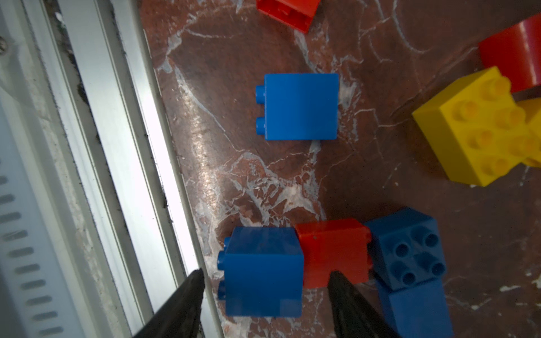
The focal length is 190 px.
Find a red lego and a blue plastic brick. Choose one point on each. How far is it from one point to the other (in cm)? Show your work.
Red lego: at (333, 241), depth ≈ 10.8 cm
Blue plastic brick: at (299, 97), depth ≈ 9.9 cm
Difference in the image plane ≈ 7.6 cm
Depth difference = 10.8 − 9.9 = 0.9 cm
Total distance = √(difference in the image plane² + depth difference²) = √(7.6² + 0.9²) = 7.7 cm
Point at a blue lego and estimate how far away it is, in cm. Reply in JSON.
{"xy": [404, 248], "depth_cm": 10.3}
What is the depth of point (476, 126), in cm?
9.7
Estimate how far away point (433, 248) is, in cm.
10.3
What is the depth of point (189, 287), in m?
0.079
